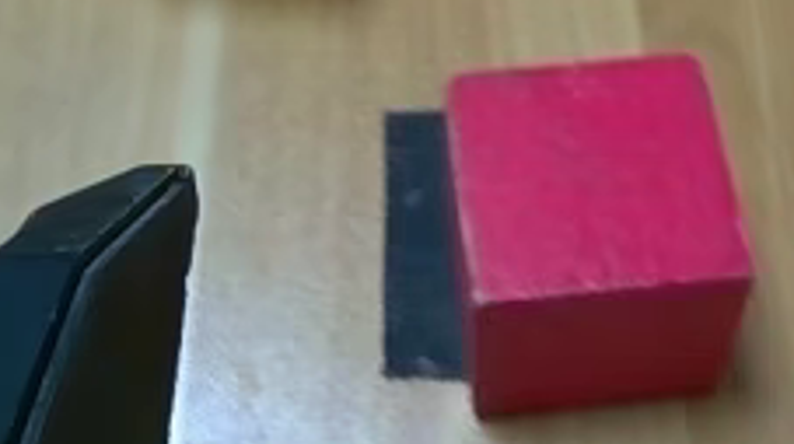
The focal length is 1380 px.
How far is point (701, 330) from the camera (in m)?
0.201
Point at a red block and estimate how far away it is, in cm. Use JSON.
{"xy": [596, 211], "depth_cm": 19.4}
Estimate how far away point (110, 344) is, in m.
0.101
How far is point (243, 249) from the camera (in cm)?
23.7
